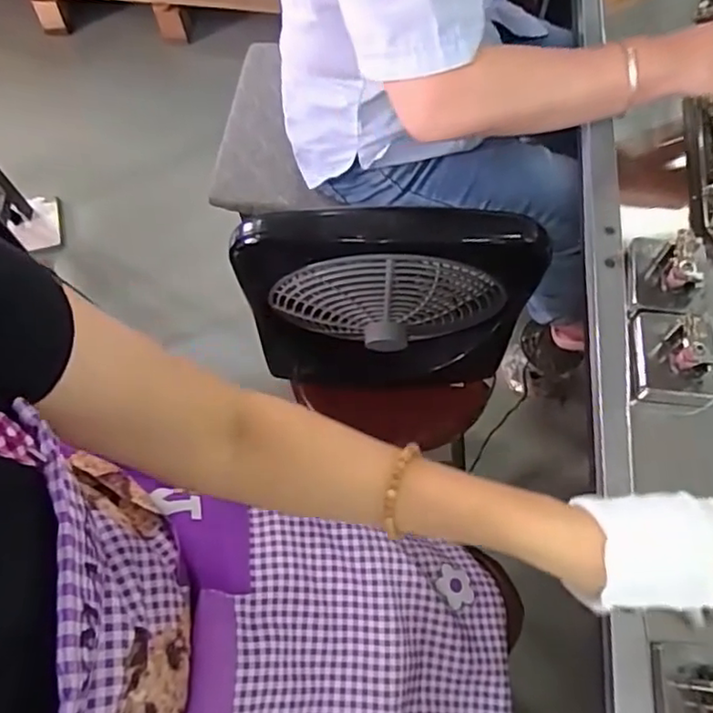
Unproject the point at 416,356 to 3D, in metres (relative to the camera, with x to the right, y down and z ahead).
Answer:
(0.074, -0.001, 0.768)

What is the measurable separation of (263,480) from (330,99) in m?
0.472

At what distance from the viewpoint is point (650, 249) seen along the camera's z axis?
1.595 feet

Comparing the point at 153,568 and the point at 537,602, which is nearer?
the point at 153,568

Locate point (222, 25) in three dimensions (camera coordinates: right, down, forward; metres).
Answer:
(-0.354, -0.877, 1.648)

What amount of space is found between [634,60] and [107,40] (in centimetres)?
166.6

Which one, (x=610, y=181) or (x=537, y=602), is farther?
(x=537, y=602)

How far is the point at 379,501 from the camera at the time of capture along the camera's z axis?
0.366 meters

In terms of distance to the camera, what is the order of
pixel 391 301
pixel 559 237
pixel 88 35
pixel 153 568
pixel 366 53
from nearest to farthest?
pixel 153 568 → pixel 366 53 → pixel 391 301 → pixel 559 237 → pixel 88 35

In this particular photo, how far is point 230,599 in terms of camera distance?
0.482 meters

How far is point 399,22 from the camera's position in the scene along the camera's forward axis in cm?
44.8

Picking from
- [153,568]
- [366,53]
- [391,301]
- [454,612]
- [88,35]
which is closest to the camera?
[153,568]

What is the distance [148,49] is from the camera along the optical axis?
67.80 inches

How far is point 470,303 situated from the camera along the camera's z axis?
65.4 centimetres

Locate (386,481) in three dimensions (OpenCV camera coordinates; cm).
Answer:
(1.7, 7.4, 36.4)

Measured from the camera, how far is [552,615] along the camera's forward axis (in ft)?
3.668

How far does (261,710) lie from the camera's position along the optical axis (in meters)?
0.462

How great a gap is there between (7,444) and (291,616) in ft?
1.039

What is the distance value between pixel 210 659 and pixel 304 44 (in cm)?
57.8

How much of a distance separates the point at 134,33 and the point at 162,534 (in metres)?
1.669

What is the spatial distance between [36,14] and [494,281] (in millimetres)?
1719

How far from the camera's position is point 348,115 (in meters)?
0.687
